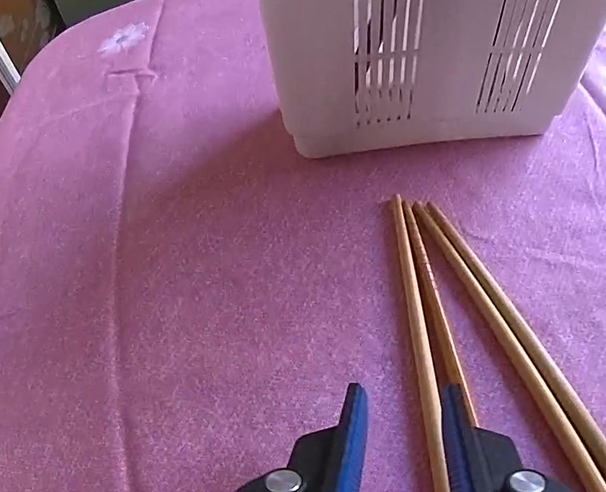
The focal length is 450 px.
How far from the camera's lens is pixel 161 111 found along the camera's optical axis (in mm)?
242

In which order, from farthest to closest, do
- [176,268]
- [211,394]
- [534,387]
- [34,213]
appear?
[34,213]
[176,268]
[211,394]
[534,387]

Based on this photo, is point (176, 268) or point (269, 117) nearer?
point (176, 268)

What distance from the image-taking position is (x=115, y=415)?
15.8cm

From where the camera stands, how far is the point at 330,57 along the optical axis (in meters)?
0.152

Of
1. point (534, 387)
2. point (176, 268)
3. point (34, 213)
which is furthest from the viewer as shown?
point (34, 213)

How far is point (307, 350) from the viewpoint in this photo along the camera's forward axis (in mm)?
160

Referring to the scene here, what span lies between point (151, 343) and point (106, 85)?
0.191 m

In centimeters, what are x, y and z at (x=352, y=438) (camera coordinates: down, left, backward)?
(4.3, -1.0, -9.3)

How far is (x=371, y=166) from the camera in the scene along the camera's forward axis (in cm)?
19.9

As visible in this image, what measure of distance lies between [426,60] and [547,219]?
0.287 feet

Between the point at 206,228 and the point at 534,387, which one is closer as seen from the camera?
the point at 534,387

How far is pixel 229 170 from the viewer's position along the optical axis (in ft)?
0.687

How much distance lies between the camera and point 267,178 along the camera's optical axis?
20.4 cm

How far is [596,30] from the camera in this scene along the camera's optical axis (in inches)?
5.31

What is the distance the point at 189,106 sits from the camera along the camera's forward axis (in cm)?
23.9

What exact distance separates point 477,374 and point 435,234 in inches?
2.33

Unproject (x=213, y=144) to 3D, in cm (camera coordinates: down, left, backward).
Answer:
(-5.1, 4.7, -22.0)

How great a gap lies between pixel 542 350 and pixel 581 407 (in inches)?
1.05

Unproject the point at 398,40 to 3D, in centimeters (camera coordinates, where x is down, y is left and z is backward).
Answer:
(-7.4, -3.1, -14.5)

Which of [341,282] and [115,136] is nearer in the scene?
[341,282]

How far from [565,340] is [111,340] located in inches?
7.30

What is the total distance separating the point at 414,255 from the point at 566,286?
0.213ft
